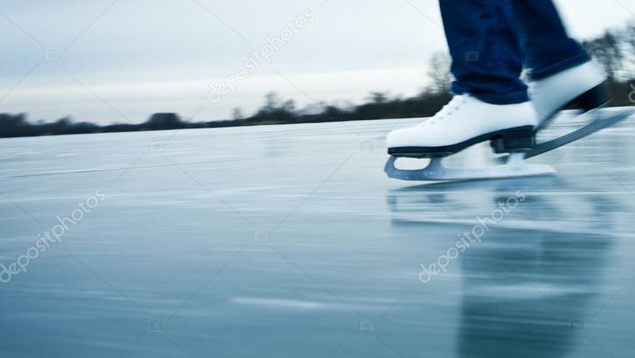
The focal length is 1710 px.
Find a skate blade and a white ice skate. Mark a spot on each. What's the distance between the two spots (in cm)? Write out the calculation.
Skate blade: at (467, 173), depth ≈ 292.8 cm
White ice skate: at (465, 135), depth ≈ 282.4 cm
Offset across the image ≈ 5.7 cm
Depth offset = 292.8 - 282.4 = 10.4 cm
Total distance = sqrt(offset across the image^2 + depth offset^2) = sqrt(5.7^2 + 10.4^2) = 11.9 cm
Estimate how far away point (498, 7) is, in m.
2.778
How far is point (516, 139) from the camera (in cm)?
289.0
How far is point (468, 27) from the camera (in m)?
2.778
